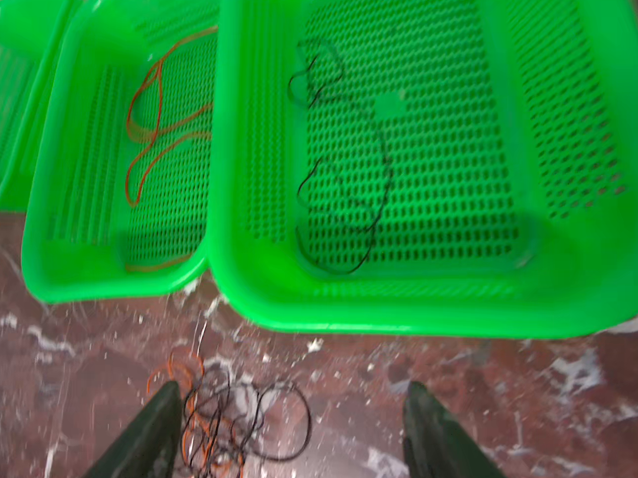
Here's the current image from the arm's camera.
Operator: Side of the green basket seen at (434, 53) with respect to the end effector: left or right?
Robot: right
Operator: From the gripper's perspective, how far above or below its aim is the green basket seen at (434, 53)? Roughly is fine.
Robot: up: 0.07 meters
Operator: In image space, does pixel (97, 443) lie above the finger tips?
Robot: no
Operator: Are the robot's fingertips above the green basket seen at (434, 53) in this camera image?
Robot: no
